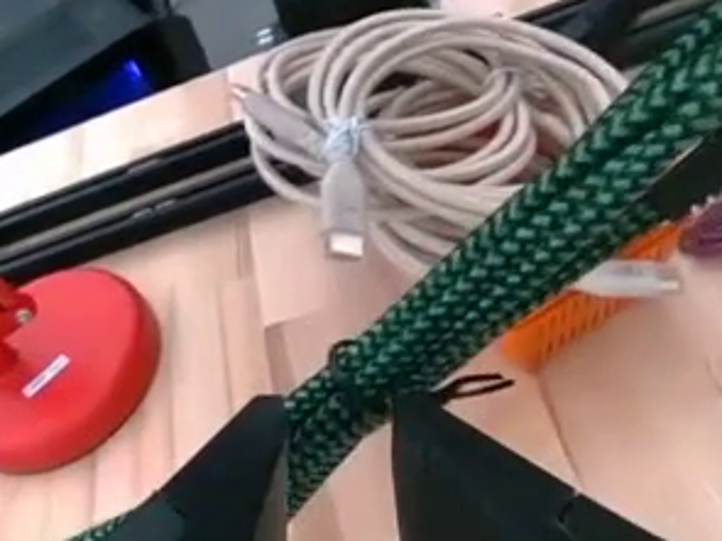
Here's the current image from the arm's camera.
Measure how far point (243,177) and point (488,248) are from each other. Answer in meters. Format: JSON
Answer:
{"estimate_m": 0.479}
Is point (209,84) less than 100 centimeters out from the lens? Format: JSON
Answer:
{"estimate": true}
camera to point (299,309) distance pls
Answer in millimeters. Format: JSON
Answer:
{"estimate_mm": 493}
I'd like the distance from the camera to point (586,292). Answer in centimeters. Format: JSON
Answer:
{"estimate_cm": 35.8}
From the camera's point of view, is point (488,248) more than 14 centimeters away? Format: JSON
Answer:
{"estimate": false}
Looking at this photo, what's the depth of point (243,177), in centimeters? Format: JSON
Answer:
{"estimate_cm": 57.1}
